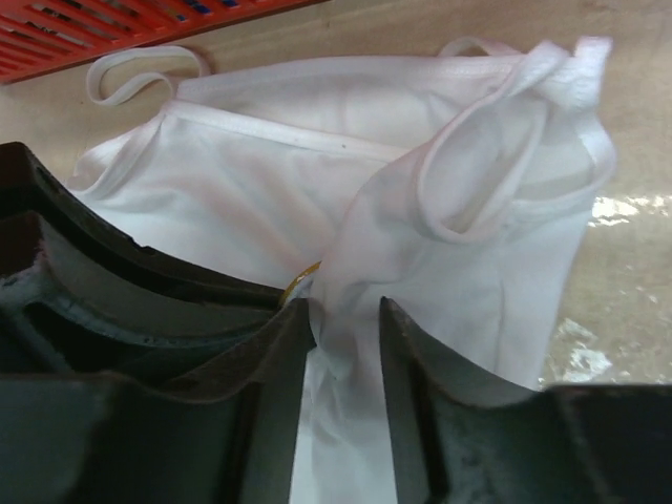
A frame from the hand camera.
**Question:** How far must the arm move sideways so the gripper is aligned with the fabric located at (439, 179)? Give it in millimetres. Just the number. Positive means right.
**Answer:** 36

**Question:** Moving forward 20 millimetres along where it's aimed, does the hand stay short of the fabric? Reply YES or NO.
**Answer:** YES

